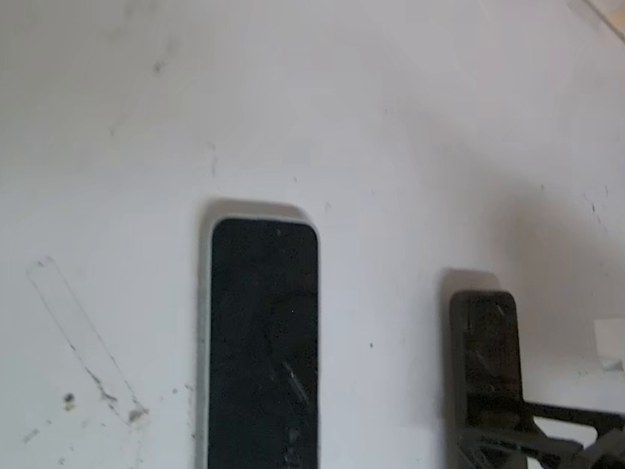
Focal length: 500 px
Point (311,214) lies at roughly 316 mm from the camera.
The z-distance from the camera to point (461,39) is 422 mm.
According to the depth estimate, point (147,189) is 257 mm from the camera.
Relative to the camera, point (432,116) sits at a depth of 392 mm.
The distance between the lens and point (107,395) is 238 mm.
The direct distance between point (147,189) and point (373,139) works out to 166 mm.
